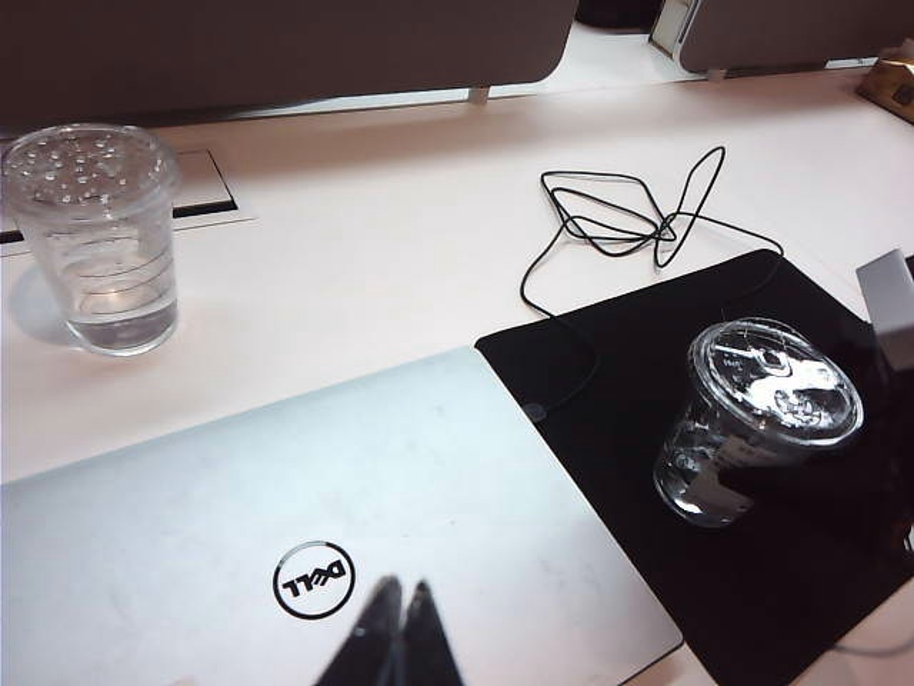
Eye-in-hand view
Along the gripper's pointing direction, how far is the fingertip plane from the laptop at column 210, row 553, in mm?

174 mm

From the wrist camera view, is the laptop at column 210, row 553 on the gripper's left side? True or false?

true

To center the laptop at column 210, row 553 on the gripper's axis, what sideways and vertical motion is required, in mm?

left by 125 mm; down by 175 mm

